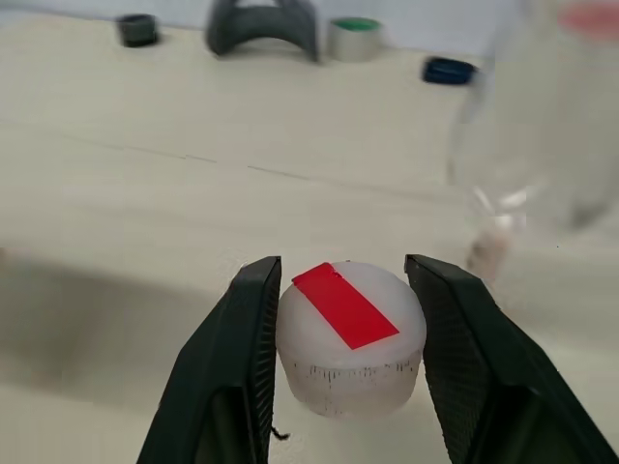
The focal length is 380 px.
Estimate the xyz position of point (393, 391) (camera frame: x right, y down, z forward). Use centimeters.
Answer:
(1.8, 3.3, 7.9)

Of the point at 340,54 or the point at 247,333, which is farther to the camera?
the point at 340,54

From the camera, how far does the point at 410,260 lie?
0.102 m

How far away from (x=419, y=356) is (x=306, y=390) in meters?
0.025

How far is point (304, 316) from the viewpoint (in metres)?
0.083

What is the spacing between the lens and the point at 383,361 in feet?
0.244

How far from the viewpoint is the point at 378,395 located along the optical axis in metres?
0.079

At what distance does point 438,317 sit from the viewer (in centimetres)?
8.2

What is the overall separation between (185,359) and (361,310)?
0.037 metres

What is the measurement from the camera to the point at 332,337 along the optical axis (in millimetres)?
78

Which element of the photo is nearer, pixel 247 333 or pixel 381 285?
pixel 247 333

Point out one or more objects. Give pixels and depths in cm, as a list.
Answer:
- cap [349,336]: 7.7 cm

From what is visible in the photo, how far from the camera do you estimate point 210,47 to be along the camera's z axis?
0.539 m

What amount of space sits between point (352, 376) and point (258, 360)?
22 millimetres

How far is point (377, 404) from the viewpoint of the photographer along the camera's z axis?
80 millimetres

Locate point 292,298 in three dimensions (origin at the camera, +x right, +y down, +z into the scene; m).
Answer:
(-0.003, 0.015, 0.089)

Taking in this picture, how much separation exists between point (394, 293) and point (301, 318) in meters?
0.022

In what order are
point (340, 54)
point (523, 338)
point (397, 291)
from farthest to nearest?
point (340, 54) → point (397, 291) → point (523, 338)
